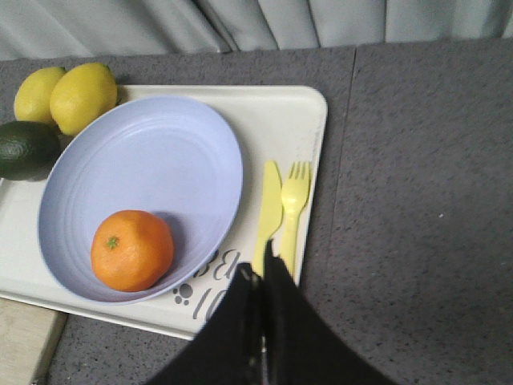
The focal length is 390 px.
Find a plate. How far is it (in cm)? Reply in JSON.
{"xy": [161, 156], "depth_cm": 44.5}
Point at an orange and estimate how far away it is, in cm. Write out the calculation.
Location: (132, 249)
Endpoints: (91, 251), (174, 251)
Size in pixels = 174 - 91 = 83 px
Physical size ≈ 7.0 cm
Distance = focal length * physical size / size in pixels = 390 * 7.0 / 83 = 32.9 cm
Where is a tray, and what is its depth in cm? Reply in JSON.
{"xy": [276, 122], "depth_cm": 42.4}
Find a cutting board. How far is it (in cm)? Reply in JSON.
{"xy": [30, 329], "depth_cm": 37.4}
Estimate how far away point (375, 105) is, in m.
0.408
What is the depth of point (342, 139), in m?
0.401
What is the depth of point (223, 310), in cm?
8.5
